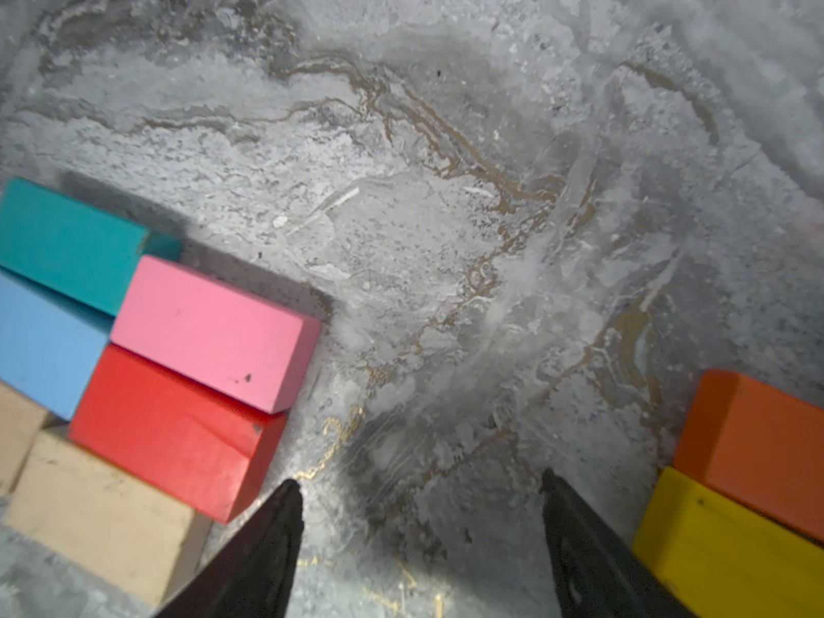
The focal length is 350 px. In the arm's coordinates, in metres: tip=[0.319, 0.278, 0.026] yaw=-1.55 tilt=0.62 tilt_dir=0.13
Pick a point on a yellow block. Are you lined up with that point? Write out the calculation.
Yellow block: at (748, 562)
Where the gripper would land, going straight down: (430, 479)
Error right in the picture ≈ 0.082 m
Error up in the picture ≈ -0.012 m
Picture right, in the arm's axes = (cos(yaw), sin(yaw)) = (cos(-1.55), sin(-1.55)) = (0.021, -1.000)
Picture up, in the arm's axes = (-sin(yaw), cos(yaw)) = (1.000, 0.021)
Move = error right · picture right + error up · picture up = 0.082 · (0.021, -1.000) + (-0.012) · (1.000, 0.021) = (-0.010, -0.082) m
Target = tip + move = (0.319, 0.278) + (-0.010, -0.082) = (0.309, 0.196) m
Distance to move = √((-0.010)² + (-0.082)²) = 0.083 m
Lined up (within 0.02 m)? 0.083 ≥ 0.02, so no
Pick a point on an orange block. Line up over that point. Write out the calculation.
Orange block: at (812, 460)
Where the gripper would land, going straight down: (430, 479)
Error right in the picture ≈ 0.099 m
Error up in the picture ≈ 0.013 m
Picture right, in the arm's axes = (cos(yaw), sin(yaw)) = (cos(-1.55), sin(-1.55)) = (0.021, -1.000)
Picture up, in the arm's axes = (-sin(yaw), cos(yaw)) = (1.000, 0.021)
Move = error right · picture right + error up · picture up = 0.099 · (0.021, -1.000) + 0.013 · (1.000, 0.021) = (0.015, -0.099) m
Target = tip + move = (0.319, 0.278) + (0.015, -0.099) = (0.334, 0.179) m
Distance to move = √(0.015² + (-0.099)²) = 0.100 m
Lined up already (within 0.02 m)? 0.100 ≥ 0.02, so no
